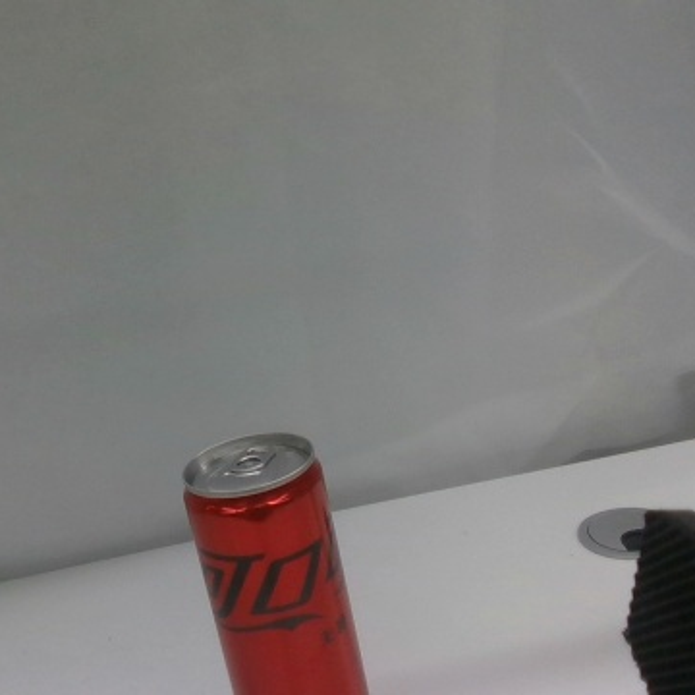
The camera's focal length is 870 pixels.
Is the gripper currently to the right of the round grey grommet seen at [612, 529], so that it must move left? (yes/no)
no
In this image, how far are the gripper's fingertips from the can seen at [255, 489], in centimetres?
18.1cm
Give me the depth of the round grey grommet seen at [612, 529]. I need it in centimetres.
50.5cm
